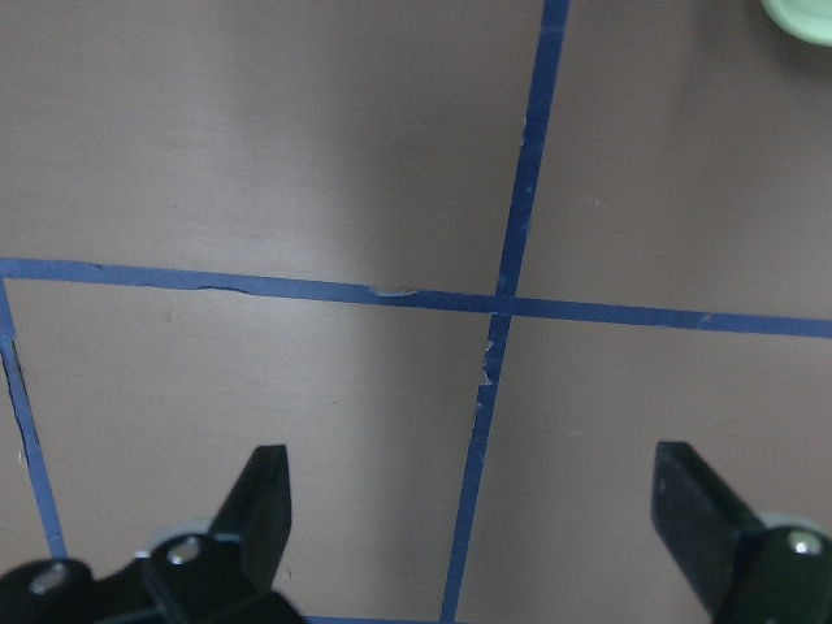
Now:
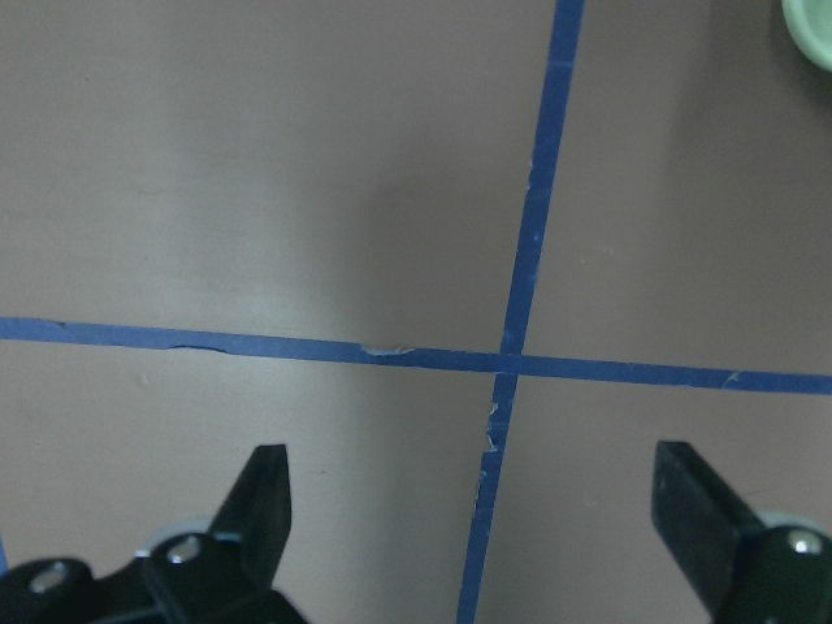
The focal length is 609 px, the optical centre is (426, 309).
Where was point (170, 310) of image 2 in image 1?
[198, 254]
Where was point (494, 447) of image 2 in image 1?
[489, 381]
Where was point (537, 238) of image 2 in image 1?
[530, 190]
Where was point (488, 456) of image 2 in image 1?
[483, 390]
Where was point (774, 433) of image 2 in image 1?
[742, 370]
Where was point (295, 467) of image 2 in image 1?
[309, 399]
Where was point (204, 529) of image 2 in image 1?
on the gripper
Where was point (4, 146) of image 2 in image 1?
[47, 102]
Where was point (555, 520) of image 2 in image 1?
[544, 448]
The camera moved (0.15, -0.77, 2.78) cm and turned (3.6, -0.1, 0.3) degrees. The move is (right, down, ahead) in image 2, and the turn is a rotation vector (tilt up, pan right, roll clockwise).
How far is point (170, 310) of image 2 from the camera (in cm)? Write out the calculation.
Same point in image 1: (198, 254)
Lens distortion: small
Corrected for the turn = (198, 254) rotated by (-3.6, 0.1, -0.3) degrees = (200, 294)
Shift in x = 200 - 170 = 30 px
Pixels from centre = 200 - 426 = -226 px
Depth = (focal length * move right - pixels from centre * move ahead) / shift = (609 * 0.15 - (-226) * 2.78) / 30 = (91.35 - (-628.28)) / 30 = 719.63 / 30 = 24.0 cm
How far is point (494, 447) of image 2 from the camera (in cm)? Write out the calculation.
Same point in image 1: (489, 381)
Lens distortion: small
Corrected for the turn = (489, 381) rotated by (-3.6, 0.1, -0.3) degrees = (491, 420)
Shift in y = 420 - 447 = -27 px
Pixels from centre = 420 - 309 = 111 px
Depth = (focal length * move down - pixels from centre * move ahead) / shift = (609 * (-0.77) - 111 * 2.78) / (-27) = (-468.93 - 308.58) / (-27) = -777.51 / (-27) = 28.8 cm
